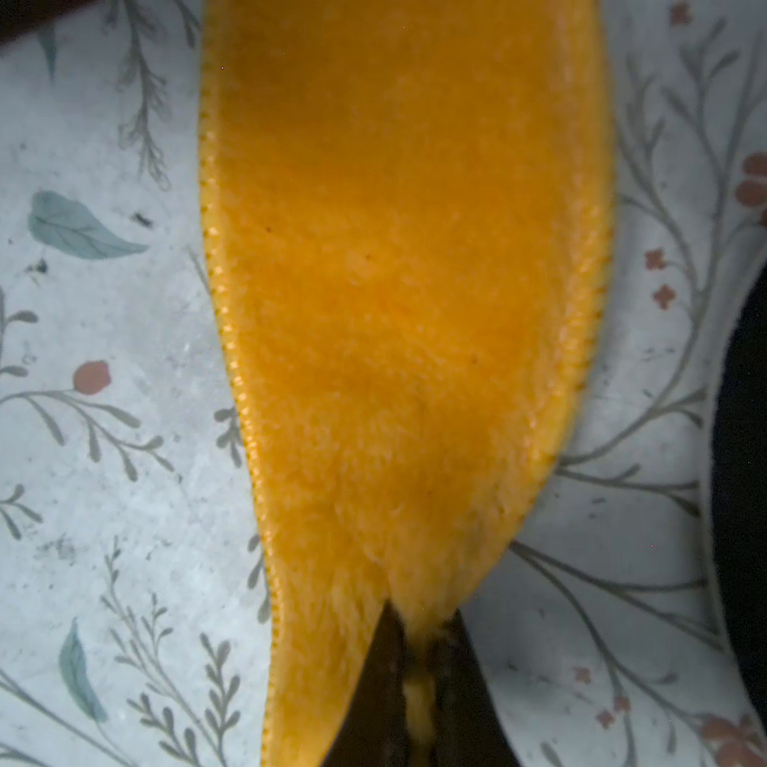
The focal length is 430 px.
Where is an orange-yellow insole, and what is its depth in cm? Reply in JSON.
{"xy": [408, 131], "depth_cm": 8.2}
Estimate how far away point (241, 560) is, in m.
0.102
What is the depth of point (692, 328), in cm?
7.9
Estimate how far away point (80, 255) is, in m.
0.099
